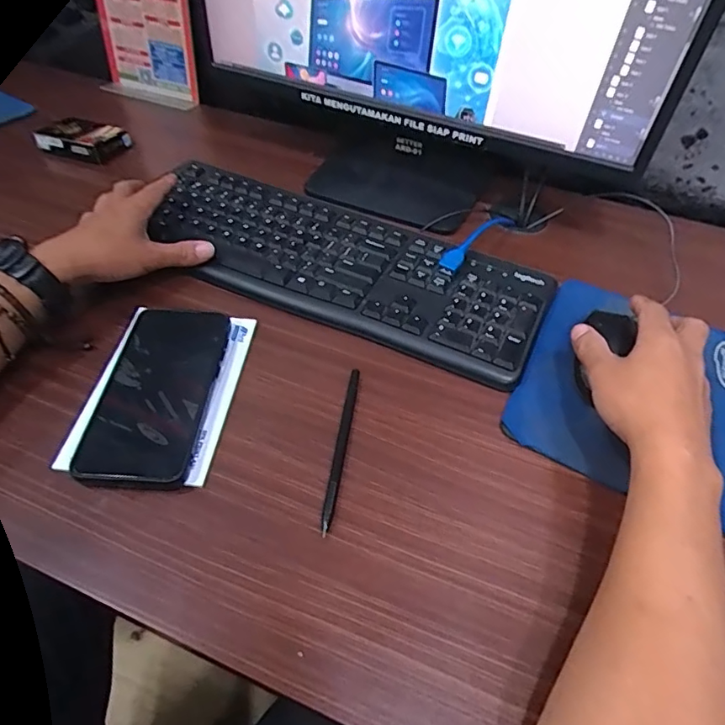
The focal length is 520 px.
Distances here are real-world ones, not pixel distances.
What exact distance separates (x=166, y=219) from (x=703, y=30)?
20.09 inches

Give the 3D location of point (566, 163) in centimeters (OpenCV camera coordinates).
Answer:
(22.2, -21.6, 56.1)

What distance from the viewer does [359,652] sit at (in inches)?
11.74

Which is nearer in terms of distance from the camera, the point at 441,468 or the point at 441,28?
the point at 441,468

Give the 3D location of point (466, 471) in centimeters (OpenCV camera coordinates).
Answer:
(7.6, 8.0, 37.8)

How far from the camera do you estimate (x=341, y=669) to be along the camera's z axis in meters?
0.292

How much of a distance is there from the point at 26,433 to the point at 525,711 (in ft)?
1.250

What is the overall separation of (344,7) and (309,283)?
0.292 meters

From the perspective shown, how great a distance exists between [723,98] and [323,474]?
1.871ft

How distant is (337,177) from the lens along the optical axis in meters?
0.630

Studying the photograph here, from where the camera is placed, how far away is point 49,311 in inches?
17.04

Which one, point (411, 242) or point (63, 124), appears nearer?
point (411, 242)

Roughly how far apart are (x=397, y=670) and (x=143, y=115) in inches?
32.67

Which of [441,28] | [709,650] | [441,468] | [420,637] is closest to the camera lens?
[709,650]

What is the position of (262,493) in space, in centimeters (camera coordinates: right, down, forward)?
(-7.0, 9.2, 36.2)

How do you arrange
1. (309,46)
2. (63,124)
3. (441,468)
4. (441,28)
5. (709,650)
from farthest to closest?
(63,124)
(309,46)
(441,28)
(441,468)
(709,650)

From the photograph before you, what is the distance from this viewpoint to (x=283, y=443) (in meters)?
0.388

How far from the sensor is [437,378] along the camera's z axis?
0.429 meters

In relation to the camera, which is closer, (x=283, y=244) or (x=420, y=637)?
(x=420, y=637)

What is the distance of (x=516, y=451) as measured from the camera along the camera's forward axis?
15.33 inches

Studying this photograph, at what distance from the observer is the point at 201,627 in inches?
11.98

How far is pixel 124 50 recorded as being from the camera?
2.622ft

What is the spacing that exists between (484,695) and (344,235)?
40.6 cm
